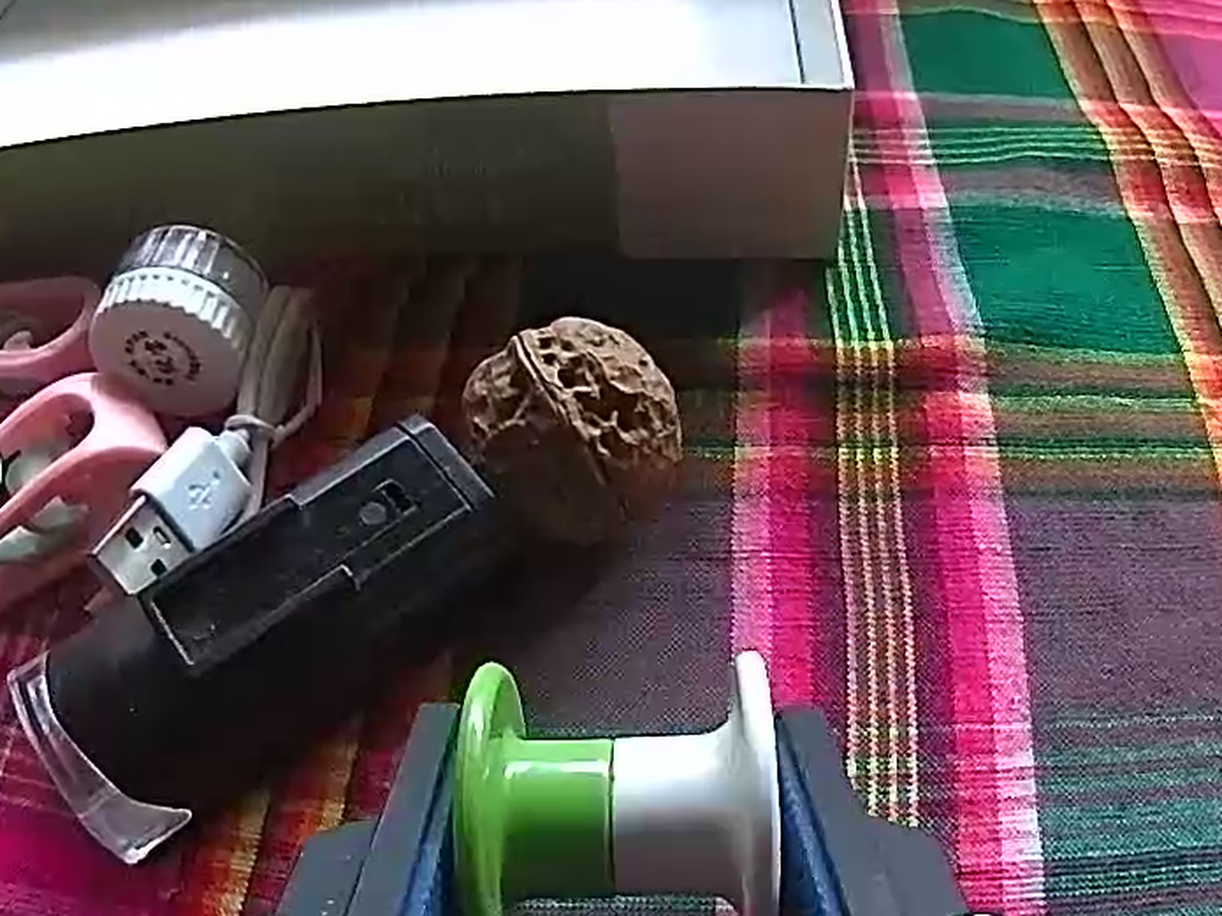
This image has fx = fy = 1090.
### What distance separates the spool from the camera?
99 millimetres from the camera.

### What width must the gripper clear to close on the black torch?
Close to 27 millimetres.

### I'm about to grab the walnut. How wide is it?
roughly 26 millimetres

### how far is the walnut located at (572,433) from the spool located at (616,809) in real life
It's about 52 millimetres.

